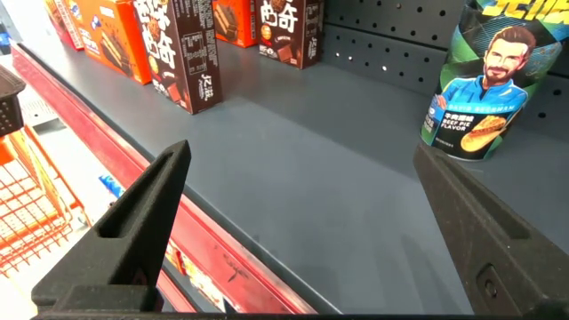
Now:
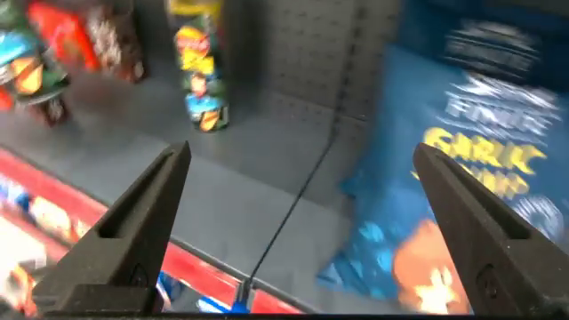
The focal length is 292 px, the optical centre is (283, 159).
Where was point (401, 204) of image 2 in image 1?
out of view
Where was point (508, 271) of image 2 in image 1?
on the gripper
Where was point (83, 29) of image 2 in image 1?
out of view
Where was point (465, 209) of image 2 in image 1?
on the gripper
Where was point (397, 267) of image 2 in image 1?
out of view
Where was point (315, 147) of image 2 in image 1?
out of view
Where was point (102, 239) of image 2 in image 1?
on the gripper
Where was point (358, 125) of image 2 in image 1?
out of view
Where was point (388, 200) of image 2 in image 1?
out of view
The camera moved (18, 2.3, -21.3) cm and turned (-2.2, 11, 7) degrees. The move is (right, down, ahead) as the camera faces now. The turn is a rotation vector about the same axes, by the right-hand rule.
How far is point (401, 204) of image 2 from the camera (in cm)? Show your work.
Match in image 1: out of view, so can't triangulate
Depth by eye ≈ 25.5 cm
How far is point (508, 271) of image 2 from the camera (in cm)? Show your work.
Match in image 1: it moves with the camera, so can't triangulate
Depth by eye ≈ 6.9 cm
